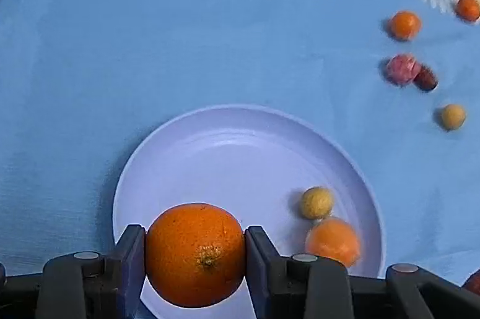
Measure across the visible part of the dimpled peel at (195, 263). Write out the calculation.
Physical size ≈ 3.3 cm
Edge pixels: (195, 203), (195, 308)
Size in the image = 308 - 203 = 105 px
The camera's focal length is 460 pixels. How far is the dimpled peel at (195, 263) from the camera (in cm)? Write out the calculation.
Distance = focal length · physical size / size in the image = 460 · 3.3 / 105 = 14.5 cm
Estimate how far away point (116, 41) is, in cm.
42.5
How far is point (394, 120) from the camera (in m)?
0.420
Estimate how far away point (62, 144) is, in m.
0.350
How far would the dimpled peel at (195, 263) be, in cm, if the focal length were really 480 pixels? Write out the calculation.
Distance = focal length · physical size / size in the image = 480 · 3.3 / 105 = 15.1 cm
